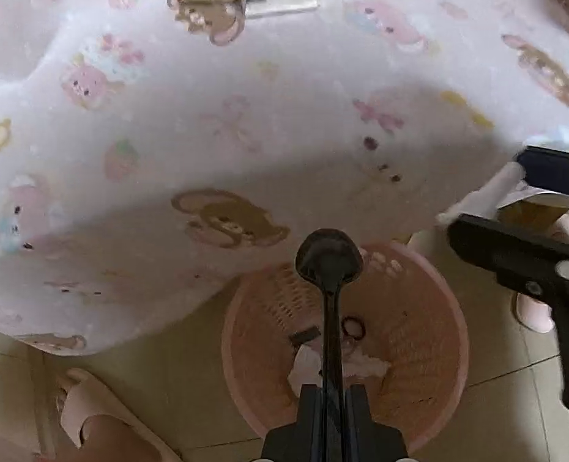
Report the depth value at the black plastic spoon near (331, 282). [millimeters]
It's roughly 153 millimeters from the lens.
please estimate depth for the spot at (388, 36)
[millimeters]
Roughly 226 millimeters from the viewpoint.
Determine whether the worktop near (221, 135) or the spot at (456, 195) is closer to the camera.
Going with the worktop near (221, 135).
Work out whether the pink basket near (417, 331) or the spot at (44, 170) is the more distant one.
The pink basket near (417, 331) is the more distant one.
